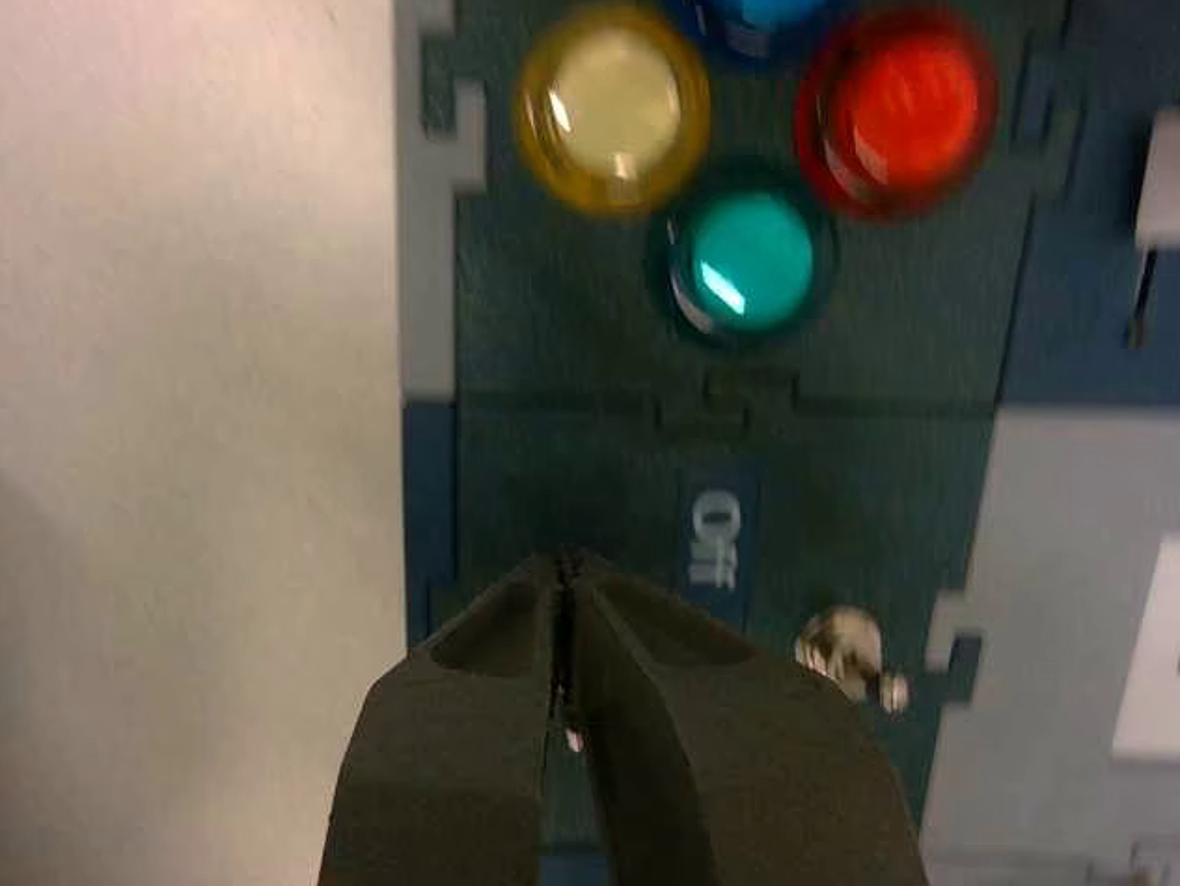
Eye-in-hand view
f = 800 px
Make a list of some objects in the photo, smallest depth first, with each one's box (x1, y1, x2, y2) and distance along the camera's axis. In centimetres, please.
1. red push button: [794, 7, 995, 216], 12.5 cm
2. yellow push button: [516, 4, 710, 215], 12.7 cm
3. green push button: [690, 192, 815, 332], 13.2 cm
4. metal toggle switch: [796, 606, 910, 714], 15.6 cm

